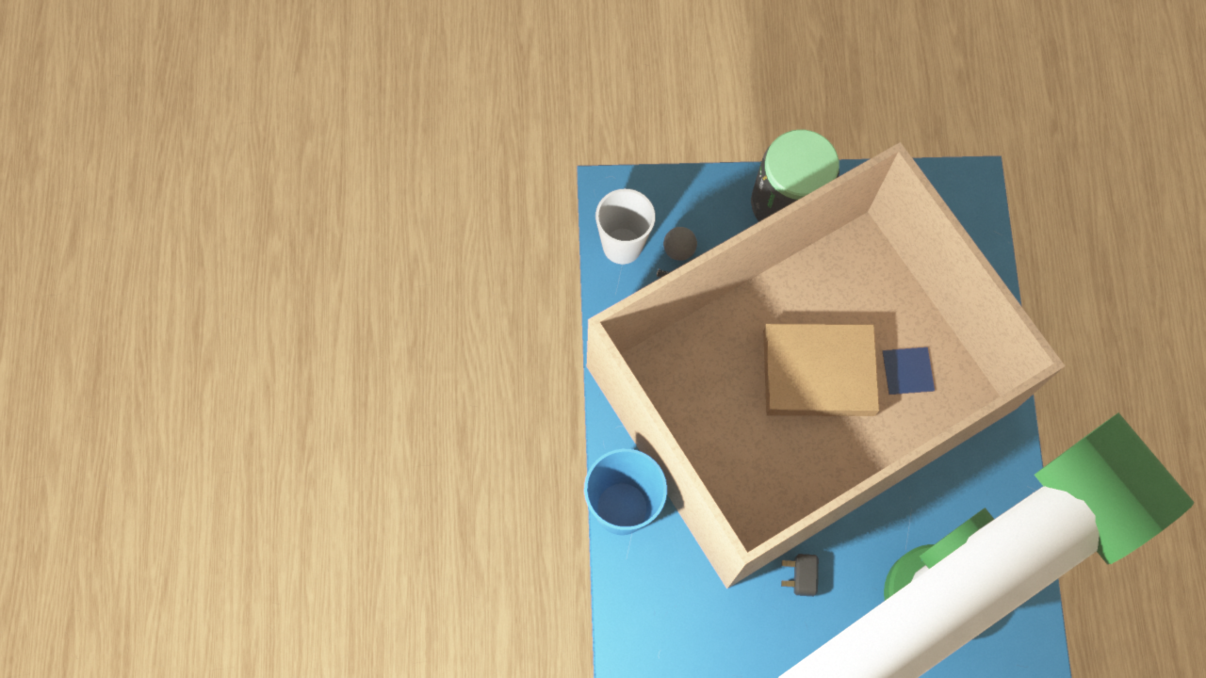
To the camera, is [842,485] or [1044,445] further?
[1044,445]

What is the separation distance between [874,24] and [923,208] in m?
1.110

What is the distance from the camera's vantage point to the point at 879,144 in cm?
250.6

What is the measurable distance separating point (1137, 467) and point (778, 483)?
0.575 meters

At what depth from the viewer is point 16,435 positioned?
7.573 ft

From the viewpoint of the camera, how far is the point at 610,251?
1650mm

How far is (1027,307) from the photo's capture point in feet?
7.931

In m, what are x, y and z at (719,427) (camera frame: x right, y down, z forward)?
(0.133, 0.102, 1.622)

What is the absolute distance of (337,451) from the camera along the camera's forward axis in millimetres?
2312

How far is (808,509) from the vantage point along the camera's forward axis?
5.232ft

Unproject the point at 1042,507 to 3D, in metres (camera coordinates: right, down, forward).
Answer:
(0.340, 0.130, 1.094)

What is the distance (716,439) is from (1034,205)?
111.8 centimetres

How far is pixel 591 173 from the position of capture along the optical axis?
172.0cm

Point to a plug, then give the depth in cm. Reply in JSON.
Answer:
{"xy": [803, 574], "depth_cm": 155.2}

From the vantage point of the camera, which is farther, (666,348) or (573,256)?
(573,256)

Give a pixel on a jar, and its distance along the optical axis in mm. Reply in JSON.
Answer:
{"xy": [792, 170], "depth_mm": 1596}

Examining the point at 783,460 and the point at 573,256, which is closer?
the point at 783,460

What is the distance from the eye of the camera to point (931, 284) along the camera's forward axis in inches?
65.09

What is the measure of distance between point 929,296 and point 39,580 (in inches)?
57.49
